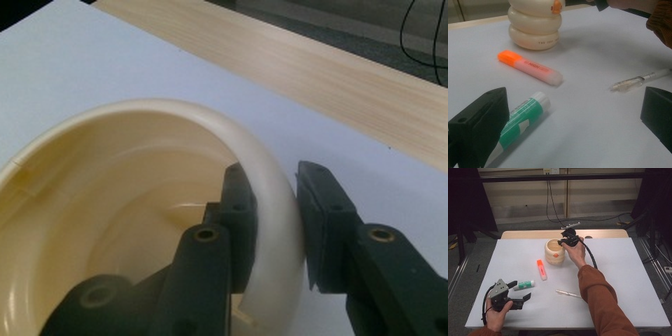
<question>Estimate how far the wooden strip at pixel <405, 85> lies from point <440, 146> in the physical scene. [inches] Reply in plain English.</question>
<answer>Somewhere around 3 inches.</answer>
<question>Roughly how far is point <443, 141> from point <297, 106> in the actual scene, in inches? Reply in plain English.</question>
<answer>That's roughly 5 inches.</answer>
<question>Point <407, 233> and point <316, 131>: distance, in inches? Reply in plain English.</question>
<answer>Just about 3 inches.</answer>
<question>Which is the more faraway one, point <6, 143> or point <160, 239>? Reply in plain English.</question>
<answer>Point <6, 143>, it's more distant.</answer>
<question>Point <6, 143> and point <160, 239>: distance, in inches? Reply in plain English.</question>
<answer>Close to 7 inches.</answer>
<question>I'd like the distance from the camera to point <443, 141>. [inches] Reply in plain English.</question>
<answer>9 inches or so.</answer>
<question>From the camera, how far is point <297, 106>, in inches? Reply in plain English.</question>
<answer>The camera is 9 inches from point <297, 106>.</answer>
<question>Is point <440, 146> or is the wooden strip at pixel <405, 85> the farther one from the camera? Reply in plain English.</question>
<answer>The wooden strip at pixel <405, 85>.</answer>
